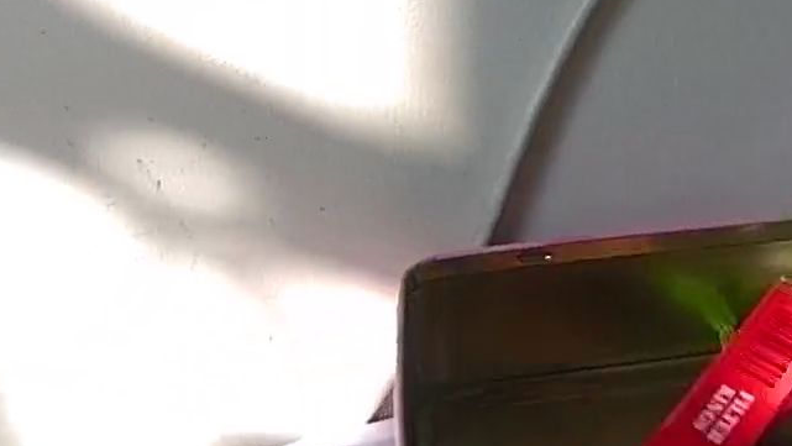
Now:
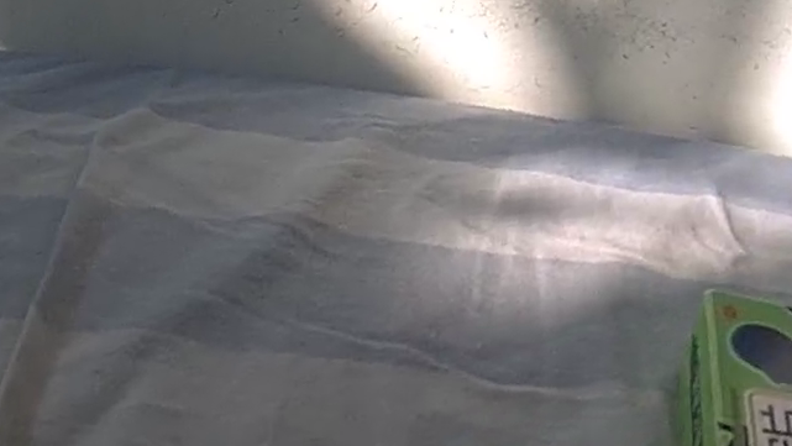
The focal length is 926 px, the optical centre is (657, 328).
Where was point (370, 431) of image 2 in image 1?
out of view
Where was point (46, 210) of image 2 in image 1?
out of view
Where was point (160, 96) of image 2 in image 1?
out of view
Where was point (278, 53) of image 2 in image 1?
out of view
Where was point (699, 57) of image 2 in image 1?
out of view
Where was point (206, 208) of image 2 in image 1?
out of view
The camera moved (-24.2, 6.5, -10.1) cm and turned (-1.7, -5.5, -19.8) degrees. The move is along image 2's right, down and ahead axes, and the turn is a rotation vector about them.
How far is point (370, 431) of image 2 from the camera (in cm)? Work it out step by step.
Same point in image 1: out of view, so can't triangulate
Estimated depth: about 19.8 cm
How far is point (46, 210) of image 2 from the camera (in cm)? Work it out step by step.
Same point in image 1: out of view, so can't triangulate
Estimated depth: about 22.4 cm
